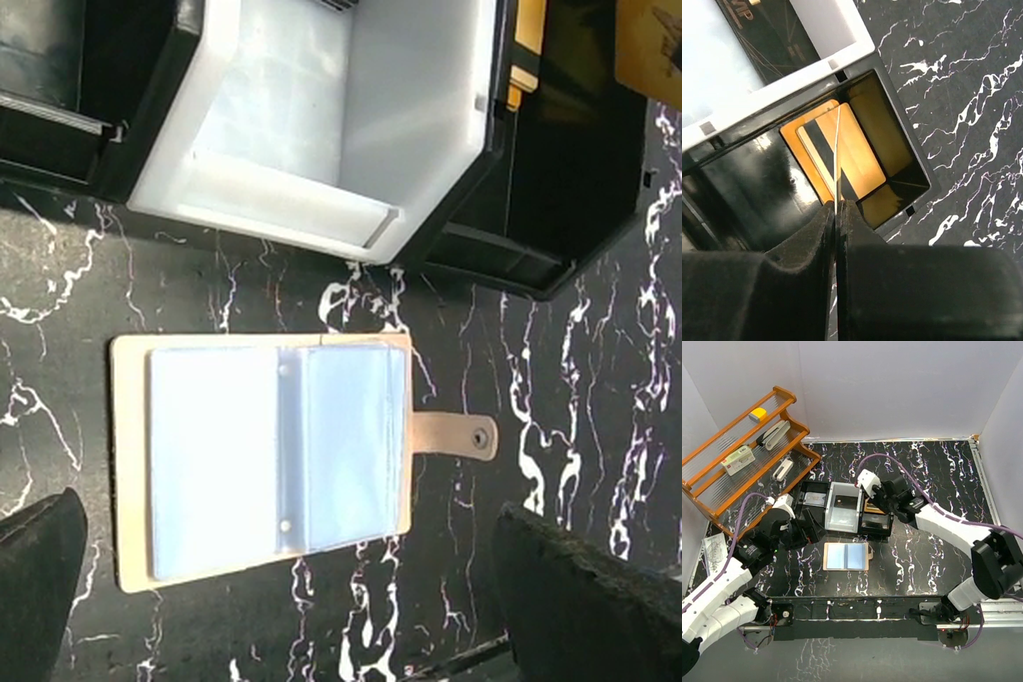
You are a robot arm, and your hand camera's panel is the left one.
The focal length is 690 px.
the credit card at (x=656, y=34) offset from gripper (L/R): 14.8 cm right
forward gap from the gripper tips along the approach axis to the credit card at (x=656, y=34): 22.0 cm
